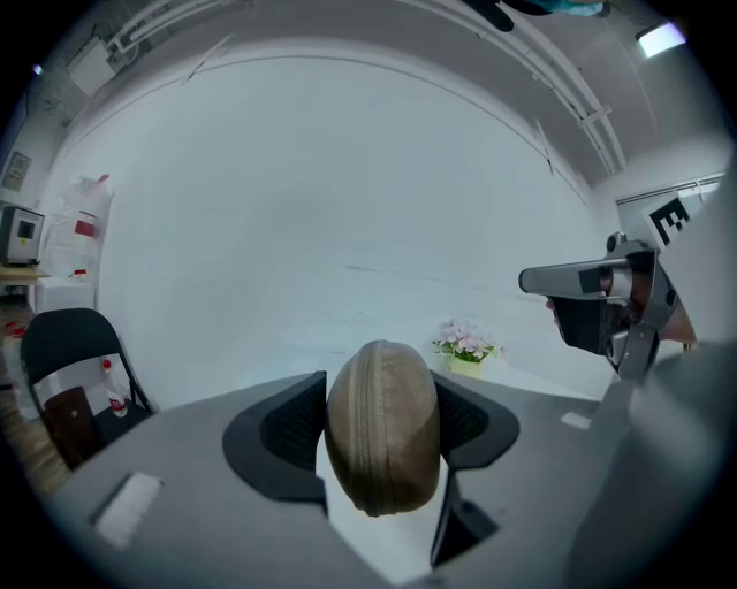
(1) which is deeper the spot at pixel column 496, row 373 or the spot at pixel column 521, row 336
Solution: The spot at pixel column 521, row 336.
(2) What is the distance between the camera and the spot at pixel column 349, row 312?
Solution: 48.7 cm.
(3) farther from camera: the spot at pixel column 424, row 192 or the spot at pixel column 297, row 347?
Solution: The spot at pixel column 424, row 192.
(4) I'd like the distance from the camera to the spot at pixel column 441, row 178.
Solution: 54.2 cm.
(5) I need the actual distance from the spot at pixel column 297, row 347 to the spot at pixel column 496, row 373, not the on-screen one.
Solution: 72.1 cm.
